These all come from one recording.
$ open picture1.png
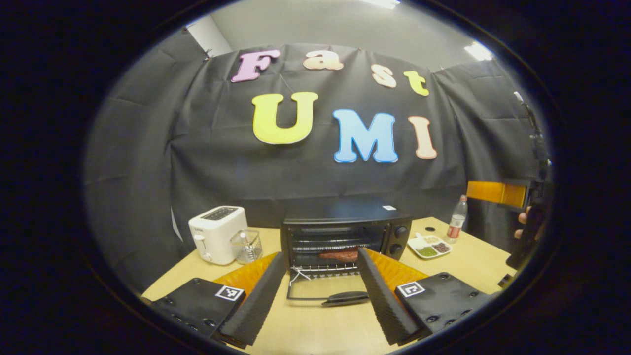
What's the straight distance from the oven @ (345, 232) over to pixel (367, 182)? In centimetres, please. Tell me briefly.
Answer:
I'd say 33.6cm.
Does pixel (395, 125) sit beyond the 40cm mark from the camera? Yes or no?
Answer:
Yes.
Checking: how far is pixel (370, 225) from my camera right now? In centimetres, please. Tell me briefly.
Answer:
I'd say 36.8cm.
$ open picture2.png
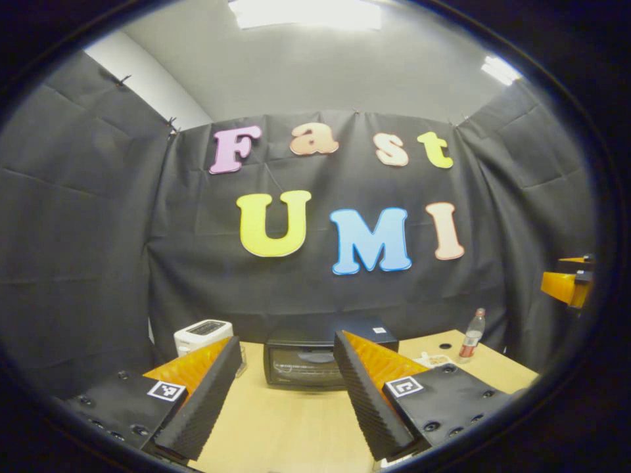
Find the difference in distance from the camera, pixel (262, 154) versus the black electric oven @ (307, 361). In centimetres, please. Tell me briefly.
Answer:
Pixel (262, 154) sits 55.7cm further back.
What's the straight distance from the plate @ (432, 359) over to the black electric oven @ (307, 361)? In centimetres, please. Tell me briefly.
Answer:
About 47.2cm apart.
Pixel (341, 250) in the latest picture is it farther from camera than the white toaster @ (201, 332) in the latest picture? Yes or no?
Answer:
Yes.
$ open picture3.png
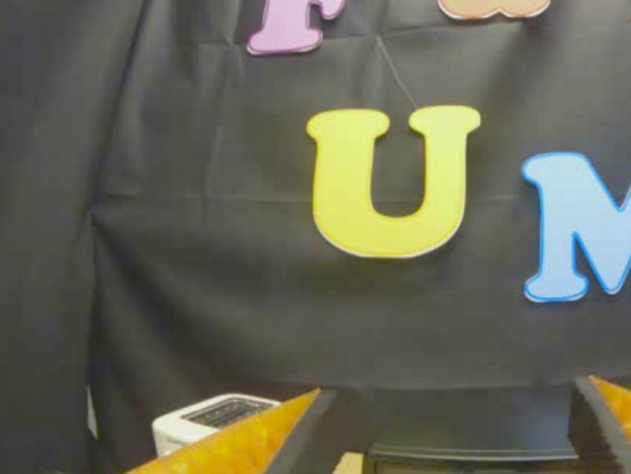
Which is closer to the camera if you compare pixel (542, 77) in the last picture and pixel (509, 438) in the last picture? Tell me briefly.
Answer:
Pretty sure it's pixel (509, 438) in the last picture.
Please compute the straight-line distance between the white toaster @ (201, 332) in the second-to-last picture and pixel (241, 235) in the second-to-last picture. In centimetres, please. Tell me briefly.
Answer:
Around 50.9cm, point to point.
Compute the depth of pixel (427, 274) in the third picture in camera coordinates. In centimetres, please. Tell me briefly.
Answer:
It's about 92.4cm away.
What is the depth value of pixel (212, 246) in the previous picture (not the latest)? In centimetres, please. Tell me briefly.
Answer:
88.3cm or so.
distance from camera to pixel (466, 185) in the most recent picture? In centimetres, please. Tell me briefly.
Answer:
Close to 91.4cm.
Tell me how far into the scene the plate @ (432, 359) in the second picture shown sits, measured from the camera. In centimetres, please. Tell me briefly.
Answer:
The depth is 53.3cm.
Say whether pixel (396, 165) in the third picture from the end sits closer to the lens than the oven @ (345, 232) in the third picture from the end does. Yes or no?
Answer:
No.
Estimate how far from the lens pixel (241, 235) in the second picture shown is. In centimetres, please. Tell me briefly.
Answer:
It's roughly 90.1cm from the lens.
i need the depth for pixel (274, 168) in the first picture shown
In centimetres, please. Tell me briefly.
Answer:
Close to 73.3cm.
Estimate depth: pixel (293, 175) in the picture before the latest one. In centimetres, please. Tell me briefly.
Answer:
It's roughly 97.6cm from the lens.
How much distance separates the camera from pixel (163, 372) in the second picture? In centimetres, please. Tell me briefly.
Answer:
The camera is 6.6cm from pixel (163, 372) in the second picture.
